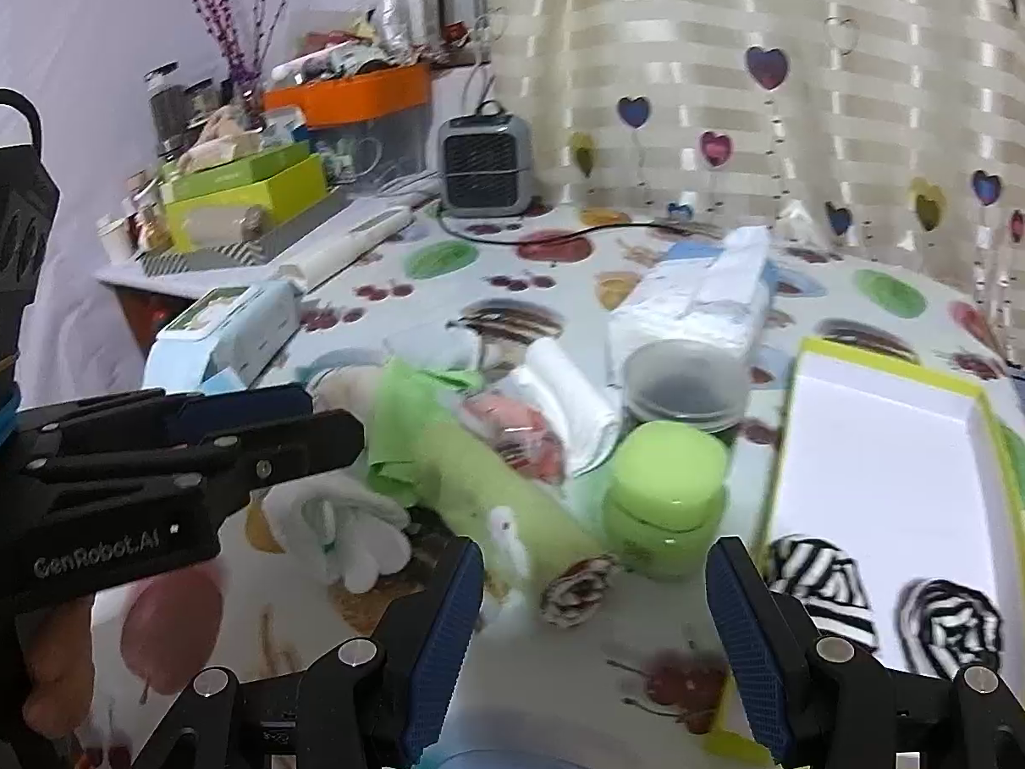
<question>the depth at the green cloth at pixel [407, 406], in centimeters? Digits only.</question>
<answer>27.8</answer>
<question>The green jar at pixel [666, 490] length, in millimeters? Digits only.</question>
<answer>73</answer>
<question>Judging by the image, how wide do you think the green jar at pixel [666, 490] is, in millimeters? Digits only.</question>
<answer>51</answer>
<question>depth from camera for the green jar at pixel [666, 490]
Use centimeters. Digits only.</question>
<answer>21.1</answer>
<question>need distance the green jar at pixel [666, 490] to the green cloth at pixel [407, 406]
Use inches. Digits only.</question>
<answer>6.0</answer>
